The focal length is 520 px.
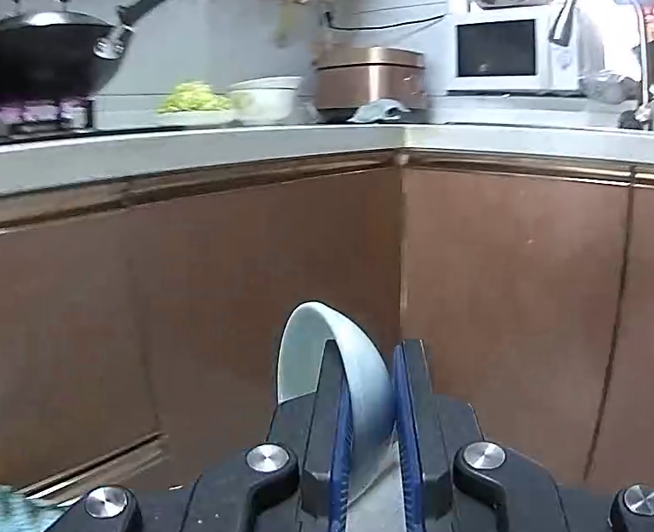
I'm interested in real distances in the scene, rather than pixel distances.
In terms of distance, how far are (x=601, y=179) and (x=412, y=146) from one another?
0.373 meters

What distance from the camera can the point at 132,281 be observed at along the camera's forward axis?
59.1 centimetres

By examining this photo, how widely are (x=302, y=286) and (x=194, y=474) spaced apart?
341mm

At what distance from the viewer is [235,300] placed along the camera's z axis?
72.8 cm

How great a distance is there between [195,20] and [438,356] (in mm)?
1008

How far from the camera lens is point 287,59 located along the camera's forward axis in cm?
148.4

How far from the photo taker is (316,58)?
4.720 ft

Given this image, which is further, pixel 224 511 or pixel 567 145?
pixel 567 145

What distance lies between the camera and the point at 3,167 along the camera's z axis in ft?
1.429

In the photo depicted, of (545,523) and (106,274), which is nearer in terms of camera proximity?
(545,523)

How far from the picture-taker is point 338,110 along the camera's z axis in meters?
1.386

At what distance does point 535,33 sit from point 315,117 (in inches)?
26.31

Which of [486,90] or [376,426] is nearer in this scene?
[376,426]

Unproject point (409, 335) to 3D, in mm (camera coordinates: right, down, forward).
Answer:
(174, 150, 1098)

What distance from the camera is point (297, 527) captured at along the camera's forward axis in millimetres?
70

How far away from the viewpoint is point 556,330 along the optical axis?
889 millimetres

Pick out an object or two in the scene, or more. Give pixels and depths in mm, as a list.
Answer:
- pale blue bowl (368, 383): 108 mm

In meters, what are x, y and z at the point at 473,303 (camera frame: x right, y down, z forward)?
(0.282, 0.075, 0.985)
